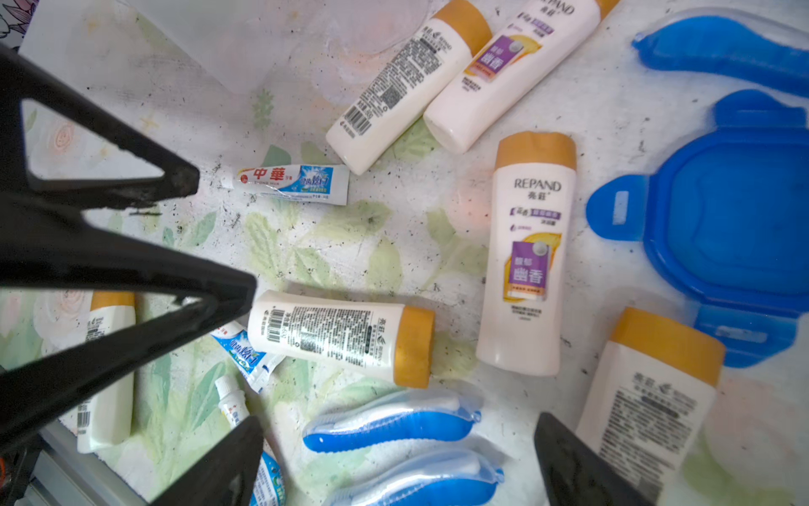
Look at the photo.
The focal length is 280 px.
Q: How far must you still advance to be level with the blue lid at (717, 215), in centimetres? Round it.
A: Around 7 centimetres to go.
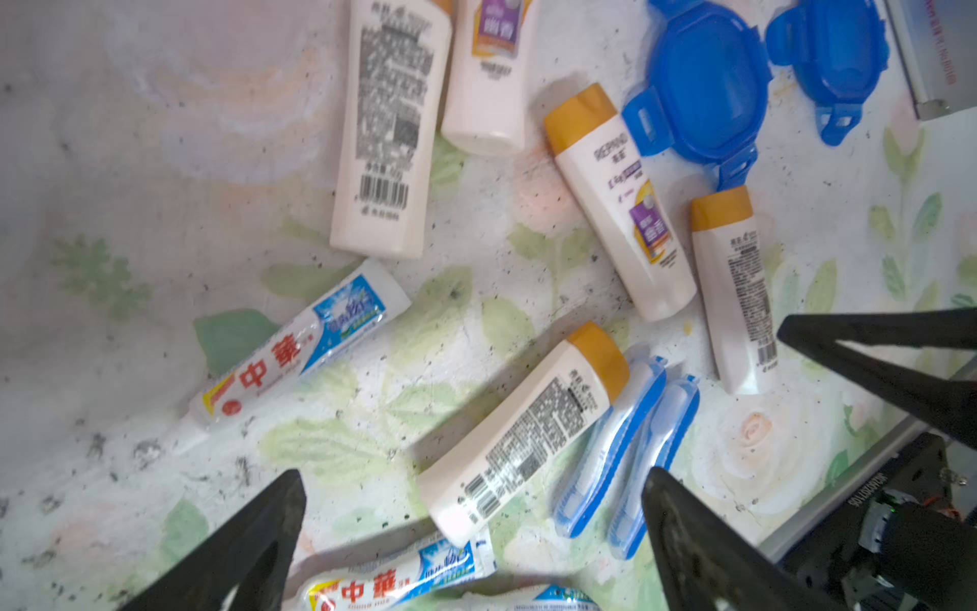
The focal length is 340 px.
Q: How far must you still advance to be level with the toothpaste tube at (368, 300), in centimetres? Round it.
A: Around 7 centimetres to go.
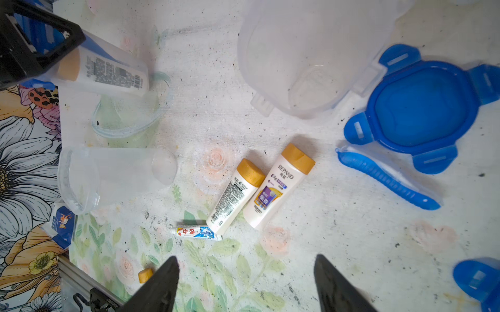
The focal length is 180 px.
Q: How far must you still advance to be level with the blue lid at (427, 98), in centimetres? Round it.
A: Around 13 centimetres to go.
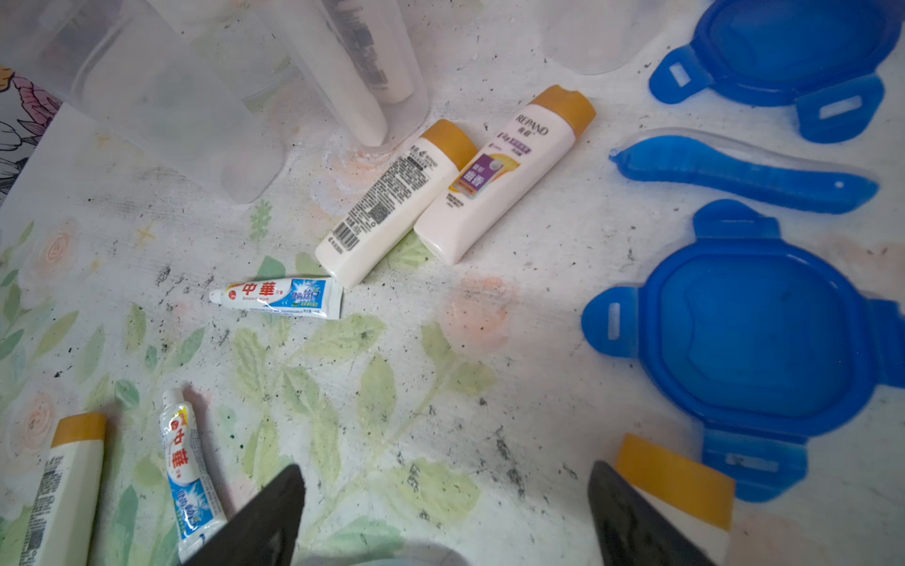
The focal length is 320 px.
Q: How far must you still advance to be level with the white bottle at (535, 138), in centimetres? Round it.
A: Around 14 centimetres to go.
